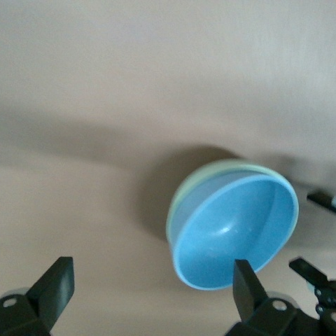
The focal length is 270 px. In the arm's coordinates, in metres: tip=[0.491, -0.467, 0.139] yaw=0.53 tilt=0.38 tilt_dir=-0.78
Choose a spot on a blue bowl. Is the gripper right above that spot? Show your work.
Blue bowl: pixel (235, 235)
Spot straight below the gripper: (147, 169)
Offset right in the image ≈ 0.098 m
Offset up in the image ≈ -0.080 m
Image right, in the arm's axes = (cos(yaw), sin(yaw)) = (cos(0.53), sin(0.53)) = (0.863, 0.506)
Image up, in the arm's axes = (-sin(yaw), cos(yaw)) = (-0.506, 0.863)
Move = offset right × image right + offset up × image up = 0.098 × (0.863, 0.506) + (-0.080) × (-0.506, 0.863) = (0.125, -0.019) m
New position = tip + move = (0.491, -0.467) + (0.125, -0.019) = (0.616, -0.486) m
Length of the move = √(0.125² + (-0.019)²) = 0.126 m
Lined up (within 0.02 m)? 0.126 ≥ 0.02, so no
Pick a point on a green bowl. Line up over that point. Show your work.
Green bowl: pixel (223, 166)
Spot straight below the gripper: (147, 169)
Offset right in the image ≈ 0.071 m
Offset up in the image ≈ 0.019 m
Image right, in the arm's axes = (cos(yaw), sin(yaw)) = (cos(0.53), sin(0.53)) = (0.863, 0.506)
Image up, in the arm's axes = (-sin(yaw), cos(yaw)) = (-0.506, 0.863)
Move = offset right × image right + offset up × image up = 0.071 × (0.863, 0.506) + 0.019 × (-0.506, 0.863) = (0.052, 0.052) m
New position = tip + move = (0.491, -0.467) + (0.052, 0.052) = (0.543, -0.415) m
Length of the move = √(0.052² + 0.052²) = 0.074 m
Lined up before the move (within 0.02 m)? 0.074 ≥ 0.02, so no
